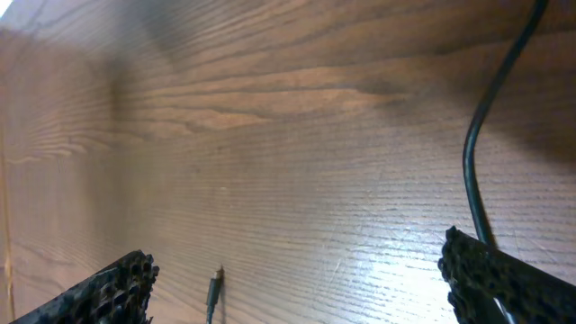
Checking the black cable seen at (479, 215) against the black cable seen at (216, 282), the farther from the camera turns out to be the black cable seen at (216, 282).
